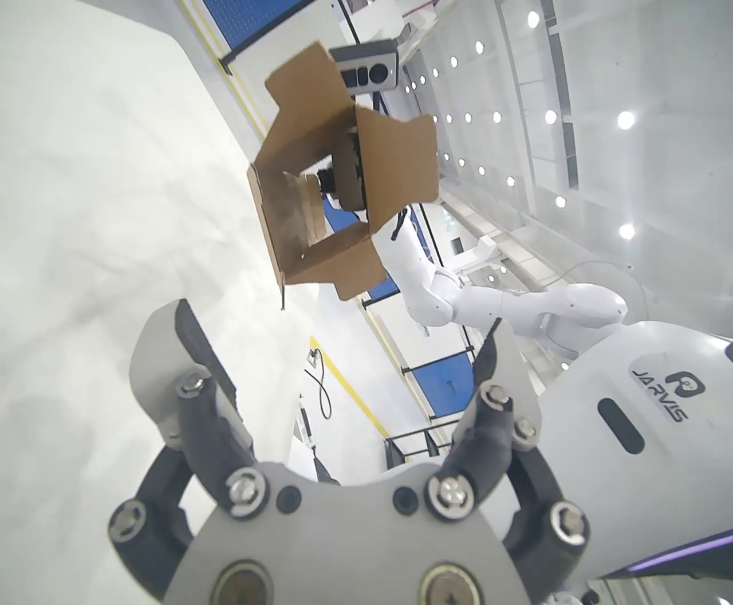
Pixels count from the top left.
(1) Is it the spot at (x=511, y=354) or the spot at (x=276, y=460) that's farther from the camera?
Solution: the spot at (x=276, y=460)
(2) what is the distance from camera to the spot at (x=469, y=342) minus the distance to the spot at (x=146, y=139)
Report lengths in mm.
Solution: roughly 3467 millimetres
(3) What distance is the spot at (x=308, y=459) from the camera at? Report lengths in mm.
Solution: roughly 825 millimetres
